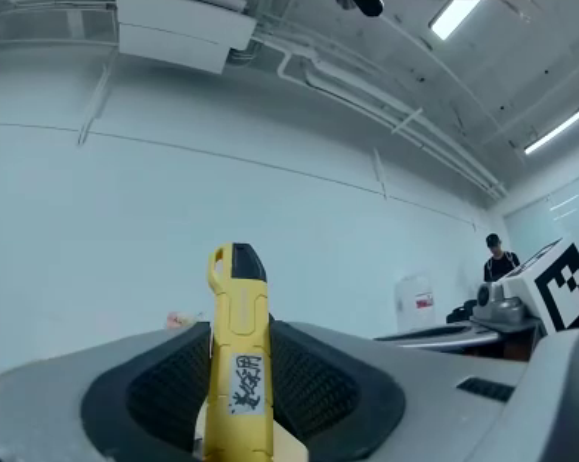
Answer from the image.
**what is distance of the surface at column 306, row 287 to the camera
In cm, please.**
144.5 centimeters

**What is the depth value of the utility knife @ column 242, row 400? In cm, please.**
8.6 centimeters

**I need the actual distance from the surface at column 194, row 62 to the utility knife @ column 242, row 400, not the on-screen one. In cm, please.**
197.8 centimeters

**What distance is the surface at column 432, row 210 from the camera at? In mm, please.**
2646 millimeters

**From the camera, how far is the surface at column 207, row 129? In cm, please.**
145.9 centimeters

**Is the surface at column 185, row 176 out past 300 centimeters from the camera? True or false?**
false

